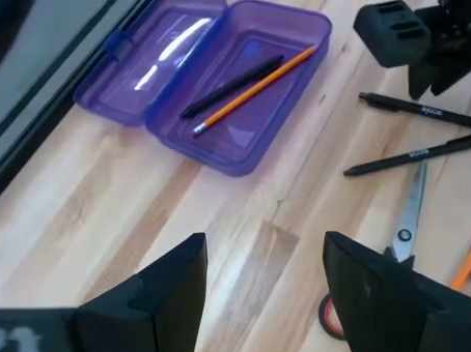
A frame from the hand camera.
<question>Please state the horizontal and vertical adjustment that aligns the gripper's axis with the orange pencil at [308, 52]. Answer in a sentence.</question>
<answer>It's 7 centimeters right and 7 centimeters up in the gripper's frame.</answer>
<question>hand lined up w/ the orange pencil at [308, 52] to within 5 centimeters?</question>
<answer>nope</answer>
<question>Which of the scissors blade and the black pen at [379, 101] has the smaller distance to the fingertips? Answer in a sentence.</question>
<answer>The scissors blade is the closer one.</answer>
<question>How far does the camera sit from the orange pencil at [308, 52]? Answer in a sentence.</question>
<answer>It's about 40 centimeters away.</answer>
